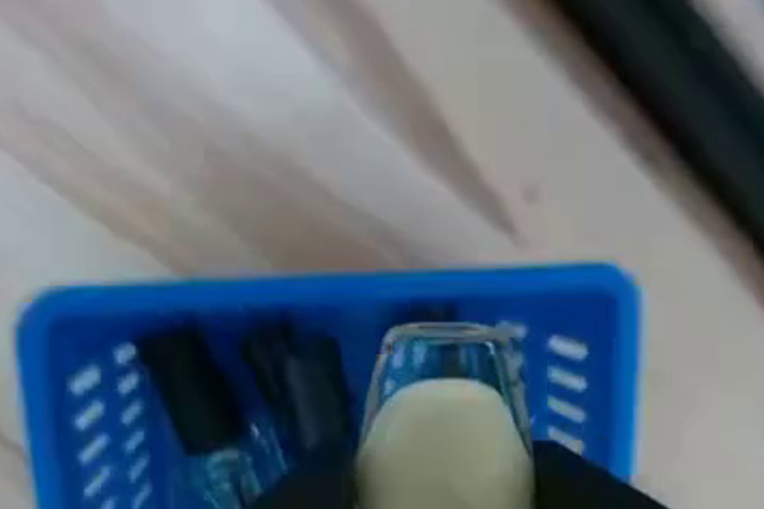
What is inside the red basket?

The basket is blue, not red, and it holds some clear items with dark tops.

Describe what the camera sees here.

A blue plastic basket with slotted sides sits on a pale surface with light brown wood-like streaks. Inside it are some dark-capped, clear items, and a clear object with a rounded cream-coloured part in front of it is near the bottom of the view. A dark strip crosses the top right corner, and the picture is blurry.

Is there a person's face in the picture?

No, there is no face in view.

